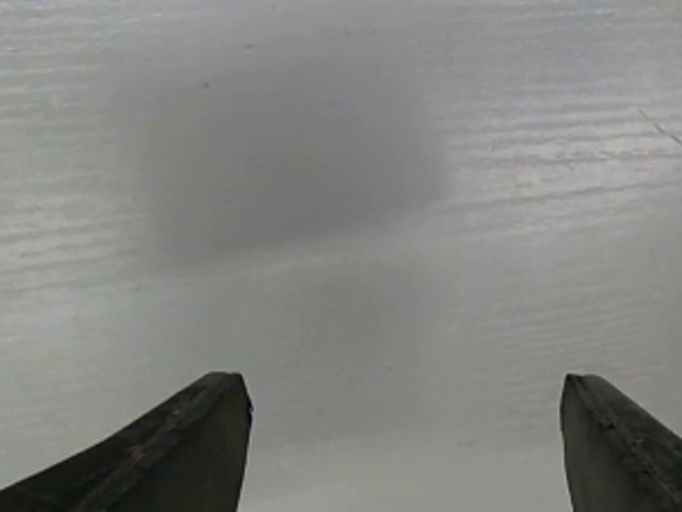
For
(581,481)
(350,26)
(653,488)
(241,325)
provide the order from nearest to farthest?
1. (653,488)
2. (581,481)
3. (350,26)
4. (241,325)

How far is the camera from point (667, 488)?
8.9 cm

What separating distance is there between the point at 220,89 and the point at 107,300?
0.051 metres

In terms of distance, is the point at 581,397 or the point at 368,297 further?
the point at 368,297

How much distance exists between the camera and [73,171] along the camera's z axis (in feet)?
0.595

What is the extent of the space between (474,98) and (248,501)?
11.1cm

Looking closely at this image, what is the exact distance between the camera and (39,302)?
7.55 inches

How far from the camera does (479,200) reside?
0.192 metres

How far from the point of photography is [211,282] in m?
0.194

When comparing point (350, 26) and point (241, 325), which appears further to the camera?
point (241, 325)

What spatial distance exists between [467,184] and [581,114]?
1.12 inches

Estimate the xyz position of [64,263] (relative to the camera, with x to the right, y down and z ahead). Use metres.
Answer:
(-0.056, 0.002, 0.189)

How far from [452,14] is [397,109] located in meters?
0.022

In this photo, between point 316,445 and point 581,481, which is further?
point 316,445

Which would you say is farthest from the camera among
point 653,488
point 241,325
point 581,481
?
point 241,325

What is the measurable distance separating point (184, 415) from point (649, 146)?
0.121 m

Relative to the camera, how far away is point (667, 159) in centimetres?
19.3

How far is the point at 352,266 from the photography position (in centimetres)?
19.5

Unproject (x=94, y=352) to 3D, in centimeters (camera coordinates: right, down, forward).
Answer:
(-5.3, 2.1, 19.8)

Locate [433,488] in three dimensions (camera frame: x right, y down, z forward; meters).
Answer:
(0.024, 0.059, 0.222)

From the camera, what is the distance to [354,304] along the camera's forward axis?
0.199m

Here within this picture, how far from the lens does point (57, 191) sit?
183 mm

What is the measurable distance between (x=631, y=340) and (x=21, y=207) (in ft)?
0.459
